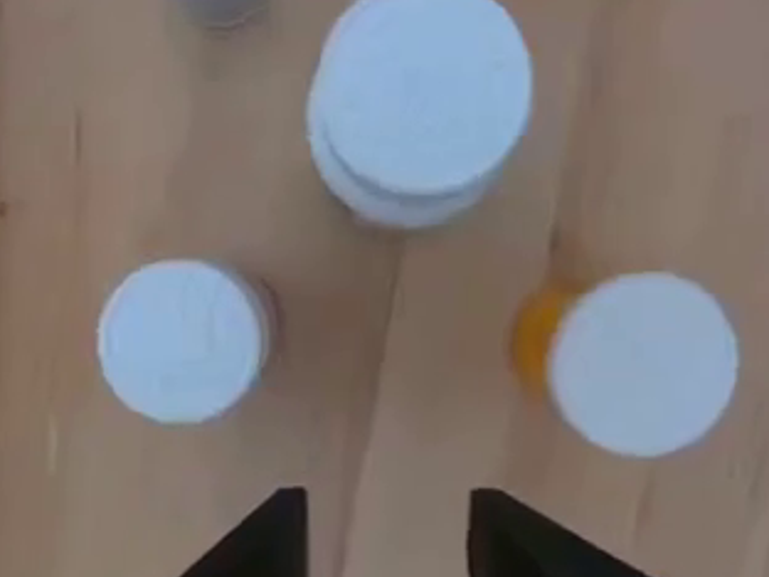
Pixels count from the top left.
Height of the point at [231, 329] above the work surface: 7.6 centimetres.
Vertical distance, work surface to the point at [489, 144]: 9.0 centimetres.
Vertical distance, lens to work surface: 26.5 centimetres.
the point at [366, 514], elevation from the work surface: 0.0 centimetres.
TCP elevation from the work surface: 16.0 centimetres.
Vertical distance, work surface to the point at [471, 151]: 9.0 centimetres.
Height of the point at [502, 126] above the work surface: 9.0 centimetres.
